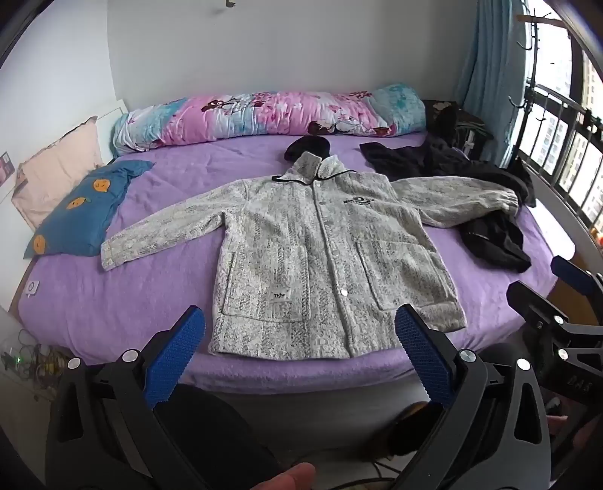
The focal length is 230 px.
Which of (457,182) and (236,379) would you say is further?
(457,182)

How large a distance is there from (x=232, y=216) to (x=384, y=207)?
1.432 ft

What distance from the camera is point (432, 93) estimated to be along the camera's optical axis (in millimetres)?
1233

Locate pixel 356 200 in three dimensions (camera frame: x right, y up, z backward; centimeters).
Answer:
(17.7, 14.1, -68.5)

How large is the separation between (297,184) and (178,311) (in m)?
0.531

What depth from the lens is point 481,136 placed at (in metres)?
1.002

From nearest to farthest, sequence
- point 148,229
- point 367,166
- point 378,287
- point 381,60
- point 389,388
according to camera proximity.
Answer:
1. point 378,287
2. point 148,229
3. point 389,388
4. point 367,166
5. point 381,60

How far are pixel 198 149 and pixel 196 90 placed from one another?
552 mm

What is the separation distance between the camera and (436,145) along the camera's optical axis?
976 millimetres

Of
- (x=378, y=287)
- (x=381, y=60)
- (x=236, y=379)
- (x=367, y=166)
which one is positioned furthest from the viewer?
(x=381, y=60)

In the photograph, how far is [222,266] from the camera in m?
0.502

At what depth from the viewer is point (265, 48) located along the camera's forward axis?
1.029 metres

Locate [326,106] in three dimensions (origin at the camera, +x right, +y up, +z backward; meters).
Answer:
(0.153, 0.757, -1.081)

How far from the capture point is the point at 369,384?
1.530 ft

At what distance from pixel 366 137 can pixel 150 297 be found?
4.006 feet

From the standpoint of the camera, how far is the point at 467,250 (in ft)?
1.838

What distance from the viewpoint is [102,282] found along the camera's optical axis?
47.2 cm

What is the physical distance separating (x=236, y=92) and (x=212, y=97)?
17.6 cm

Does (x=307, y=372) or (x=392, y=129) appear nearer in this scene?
(x=307, y=372)

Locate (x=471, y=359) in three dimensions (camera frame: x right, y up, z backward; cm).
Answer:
(6.4, -4.1, -6.0)

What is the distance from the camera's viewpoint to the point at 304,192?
2.425 ft

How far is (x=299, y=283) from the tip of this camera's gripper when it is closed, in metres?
0.368

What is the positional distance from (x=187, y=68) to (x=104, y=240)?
122.1 cm

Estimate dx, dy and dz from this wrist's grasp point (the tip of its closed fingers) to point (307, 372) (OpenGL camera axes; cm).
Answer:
(1.8, -20.9, -27.6)

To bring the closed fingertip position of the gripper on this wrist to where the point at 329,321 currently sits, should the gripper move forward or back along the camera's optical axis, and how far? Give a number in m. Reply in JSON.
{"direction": "forward", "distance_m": 0.308}

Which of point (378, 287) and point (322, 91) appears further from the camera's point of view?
point (322, 91)

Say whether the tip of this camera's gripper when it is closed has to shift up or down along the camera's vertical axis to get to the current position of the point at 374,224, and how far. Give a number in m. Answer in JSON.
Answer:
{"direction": "up", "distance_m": 0.094}
